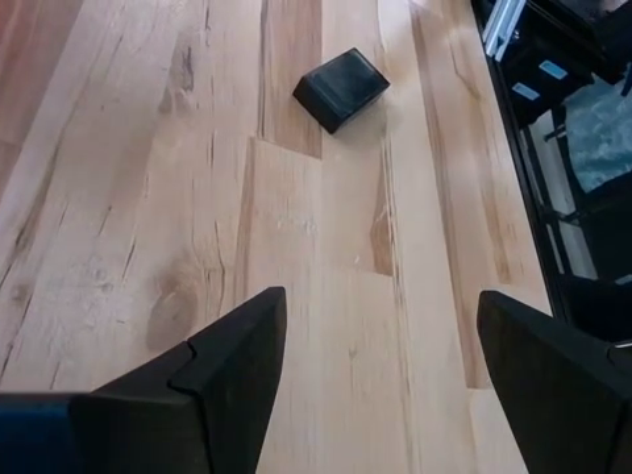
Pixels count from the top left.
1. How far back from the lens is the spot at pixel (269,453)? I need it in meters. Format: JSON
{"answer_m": 0.165}
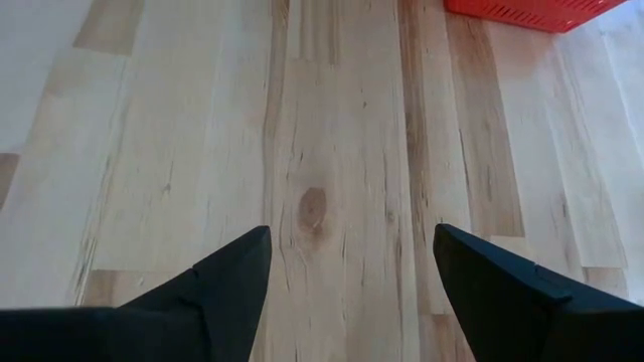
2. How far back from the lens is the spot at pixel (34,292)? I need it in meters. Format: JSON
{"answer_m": 0.152}
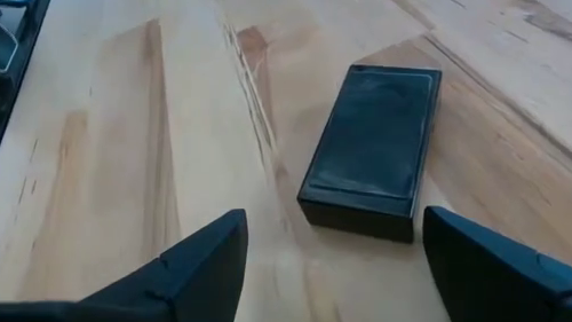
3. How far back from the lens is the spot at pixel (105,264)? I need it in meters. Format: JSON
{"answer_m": 0.134}
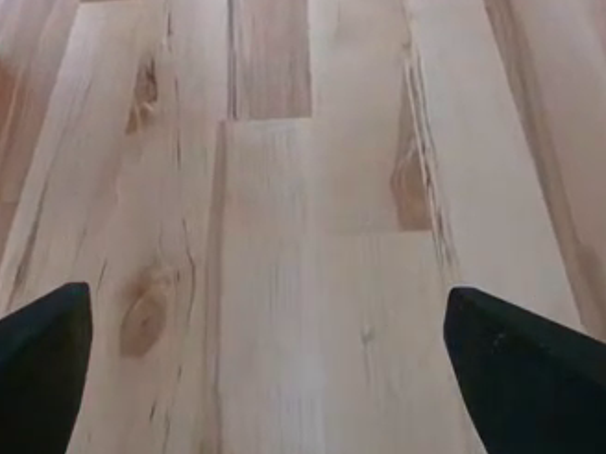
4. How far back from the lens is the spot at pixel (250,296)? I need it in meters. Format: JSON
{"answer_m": 0.227}
